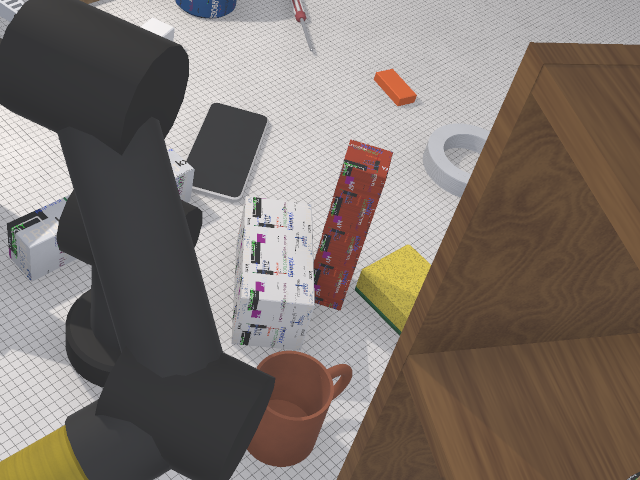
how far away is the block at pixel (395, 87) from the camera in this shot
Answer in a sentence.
From the viewpoint of this photo, the block at pixel (395, 87) is 118 cm away.
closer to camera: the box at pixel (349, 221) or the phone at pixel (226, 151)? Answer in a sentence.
Weighing the box at pixel (349, 221) against the phone at pixel (226, 151) for camera distance, the nearer is the box.
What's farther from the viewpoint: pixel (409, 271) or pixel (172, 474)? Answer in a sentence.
Of the pair pixel (409, 271) and pixel (172, 474), the one farther out is pixel (409, 271).
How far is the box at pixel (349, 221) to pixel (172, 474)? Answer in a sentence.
As the crow flies, the box at pixel (349, 221) to pixel (172, 474) is 27 cm.
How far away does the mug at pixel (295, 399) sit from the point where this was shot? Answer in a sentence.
The mug at pixel (295, 399) sits 82 cm from the camera.
